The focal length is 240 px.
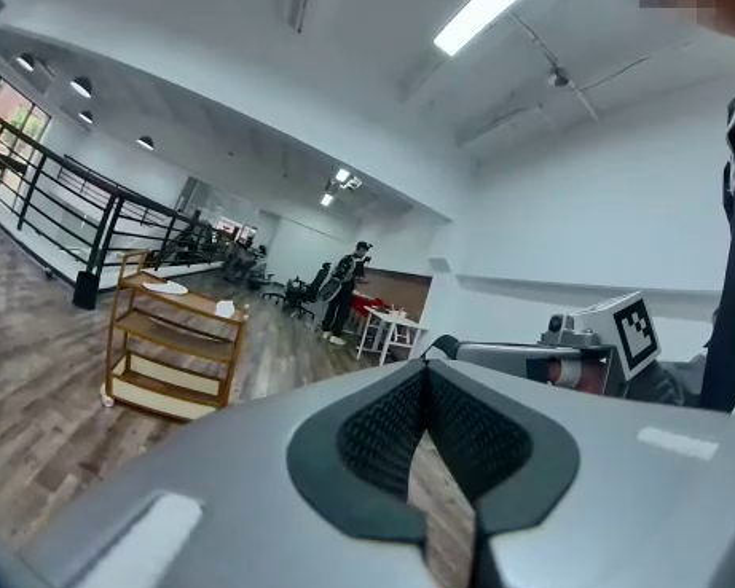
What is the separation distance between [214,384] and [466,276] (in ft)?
8.111

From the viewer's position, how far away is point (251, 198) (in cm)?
622.3

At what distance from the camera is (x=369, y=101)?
7.213 ft

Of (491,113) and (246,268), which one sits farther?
(246,268)

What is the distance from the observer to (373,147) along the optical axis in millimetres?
2310

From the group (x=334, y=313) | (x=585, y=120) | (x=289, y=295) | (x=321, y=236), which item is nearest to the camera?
(x=585, y=120)

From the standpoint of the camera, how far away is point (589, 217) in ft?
4.303

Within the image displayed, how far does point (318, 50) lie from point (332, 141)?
1204 mm

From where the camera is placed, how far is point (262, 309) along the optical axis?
4362 mm

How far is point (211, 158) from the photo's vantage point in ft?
19.357

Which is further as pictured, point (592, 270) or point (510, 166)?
point (510, 166)

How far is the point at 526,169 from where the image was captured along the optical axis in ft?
6.382

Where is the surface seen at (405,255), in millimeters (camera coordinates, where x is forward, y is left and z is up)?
(4229, -674, 680)

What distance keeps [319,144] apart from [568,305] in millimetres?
2733

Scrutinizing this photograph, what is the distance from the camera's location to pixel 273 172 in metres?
6.088

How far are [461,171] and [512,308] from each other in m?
1.890

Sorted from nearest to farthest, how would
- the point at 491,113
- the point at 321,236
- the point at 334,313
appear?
the point at 491,113 < the point at 334,313 < the point at 321,236

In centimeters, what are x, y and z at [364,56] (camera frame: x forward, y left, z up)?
(198.1, 19.2, 268.1)

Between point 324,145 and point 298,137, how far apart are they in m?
0.266

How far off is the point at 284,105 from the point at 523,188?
2640 mm

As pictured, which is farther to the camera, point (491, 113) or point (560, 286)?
point (491, 113)

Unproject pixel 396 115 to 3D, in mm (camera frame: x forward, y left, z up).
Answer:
(2307, -252, 2062)

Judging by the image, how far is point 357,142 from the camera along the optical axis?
88.78 inches
